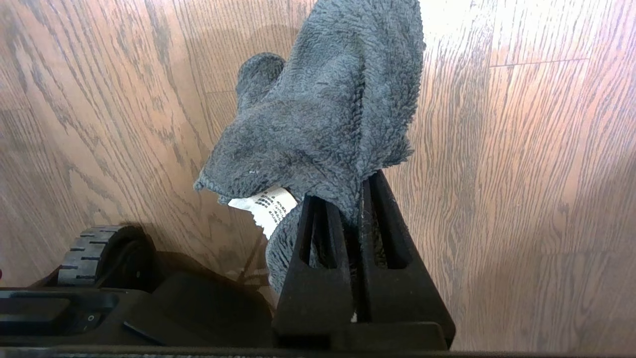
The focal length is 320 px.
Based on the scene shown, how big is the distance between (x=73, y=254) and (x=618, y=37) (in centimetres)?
74.4

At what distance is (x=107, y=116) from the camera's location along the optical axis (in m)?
0.430

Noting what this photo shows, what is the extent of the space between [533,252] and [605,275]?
0.130 m

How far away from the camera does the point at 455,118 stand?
41.0 centimetres

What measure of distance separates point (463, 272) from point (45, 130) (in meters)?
0.648

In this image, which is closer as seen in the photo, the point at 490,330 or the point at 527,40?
the point at 527,40

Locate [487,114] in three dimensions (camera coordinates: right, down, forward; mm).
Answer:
(215, -83, 407)

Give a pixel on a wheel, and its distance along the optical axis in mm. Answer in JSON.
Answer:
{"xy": [94, 253], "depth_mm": 444}

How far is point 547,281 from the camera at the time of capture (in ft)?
1.668

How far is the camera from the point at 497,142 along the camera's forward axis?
1.380 feet

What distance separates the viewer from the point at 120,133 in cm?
44.0

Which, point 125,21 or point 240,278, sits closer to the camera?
point 125,21

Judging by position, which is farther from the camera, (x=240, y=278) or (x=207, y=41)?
(x=240, y=278)

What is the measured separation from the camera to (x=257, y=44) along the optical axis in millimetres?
387

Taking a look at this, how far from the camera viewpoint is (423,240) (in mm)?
486

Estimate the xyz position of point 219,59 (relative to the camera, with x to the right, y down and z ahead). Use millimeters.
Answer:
(-123, -149, 396)

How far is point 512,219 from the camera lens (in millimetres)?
466

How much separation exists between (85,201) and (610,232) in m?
0.791

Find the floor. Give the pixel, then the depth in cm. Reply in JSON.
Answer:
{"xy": [521, 174], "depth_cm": 43.8}

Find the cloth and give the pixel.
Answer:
(323, 114)
